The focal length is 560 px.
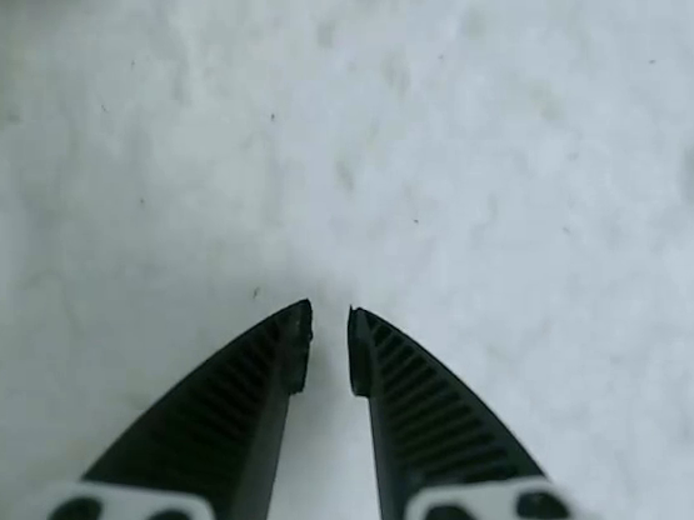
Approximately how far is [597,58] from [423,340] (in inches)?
3.33

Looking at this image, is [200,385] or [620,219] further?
[620,219]

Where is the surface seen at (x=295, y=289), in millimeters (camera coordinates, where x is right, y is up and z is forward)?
(-13, -7, 140)

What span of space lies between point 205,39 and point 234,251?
0.054 meters

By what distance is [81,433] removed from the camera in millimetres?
139

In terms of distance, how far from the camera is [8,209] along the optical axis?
0.459 ft

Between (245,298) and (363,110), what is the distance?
0.181ft

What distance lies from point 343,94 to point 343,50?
0.44 inches

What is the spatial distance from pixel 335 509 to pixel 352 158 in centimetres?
8.7

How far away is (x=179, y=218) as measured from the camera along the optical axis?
14.1cm

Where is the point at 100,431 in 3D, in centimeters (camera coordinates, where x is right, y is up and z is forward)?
(-6.0, -4.2, 13.9)

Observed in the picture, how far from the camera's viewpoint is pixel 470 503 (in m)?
0.078

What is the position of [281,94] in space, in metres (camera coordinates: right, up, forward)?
(-0.016, 0.042, 0.142)

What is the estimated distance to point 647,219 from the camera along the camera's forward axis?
0.461 ft

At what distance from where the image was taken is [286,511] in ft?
0.460

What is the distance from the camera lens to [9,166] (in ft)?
0.460

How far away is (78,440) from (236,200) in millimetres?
70

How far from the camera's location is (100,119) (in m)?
0.142

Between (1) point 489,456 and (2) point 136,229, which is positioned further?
(2) point 136,229

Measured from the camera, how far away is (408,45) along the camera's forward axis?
142 mm
